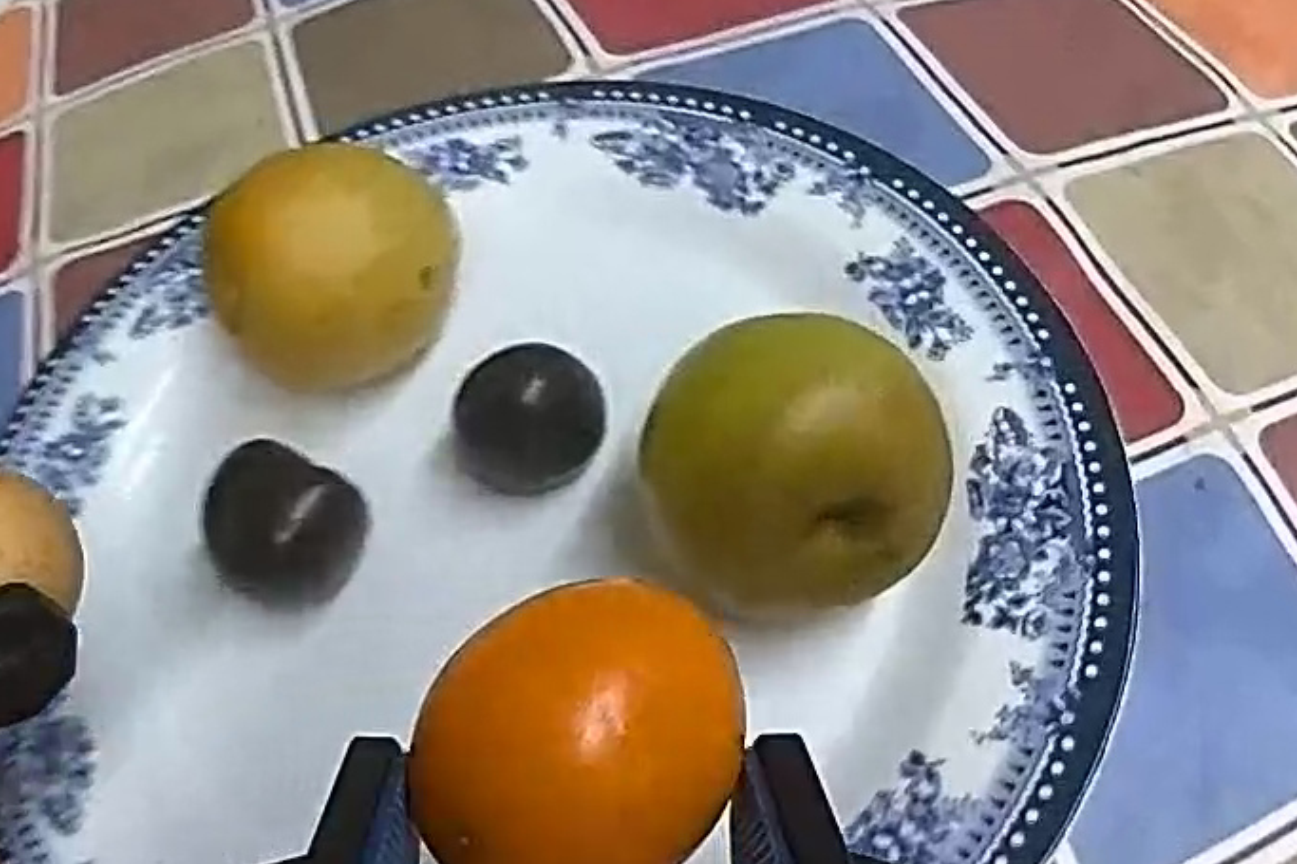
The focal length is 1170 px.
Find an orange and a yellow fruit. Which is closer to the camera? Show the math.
Orange: pixel (582, 737), depth ≈ 10.7 cm
Yellow fruit: pixel (329, 249), depth ≈ 20.5 cm
Compare the depths: 10.7 < 20.5
Answer: orange
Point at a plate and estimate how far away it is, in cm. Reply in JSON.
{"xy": [625, 213], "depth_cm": 24.8}
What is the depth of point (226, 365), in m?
0.239
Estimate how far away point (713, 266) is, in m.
0.238
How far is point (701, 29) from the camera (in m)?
0.294
